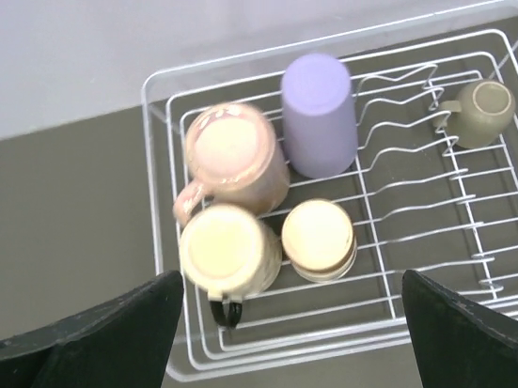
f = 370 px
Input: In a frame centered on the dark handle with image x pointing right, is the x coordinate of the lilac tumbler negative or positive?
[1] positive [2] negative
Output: 1
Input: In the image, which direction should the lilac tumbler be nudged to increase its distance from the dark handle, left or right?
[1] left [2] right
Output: 2
